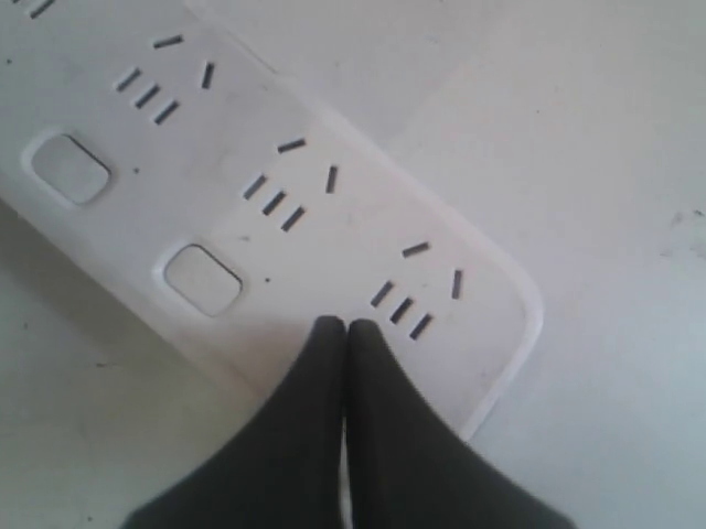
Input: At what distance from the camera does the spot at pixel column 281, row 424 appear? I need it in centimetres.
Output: roughly 8.3 centimetres
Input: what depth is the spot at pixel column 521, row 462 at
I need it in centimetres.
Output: roughly 17.3 centimetres
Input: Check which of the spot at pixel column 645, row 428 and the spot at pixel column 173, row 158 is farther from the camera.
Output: the spot at pixel column 645, row 428
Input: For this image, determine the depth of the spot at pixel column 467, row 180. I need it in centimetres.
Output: roughly 19.6 centimetres
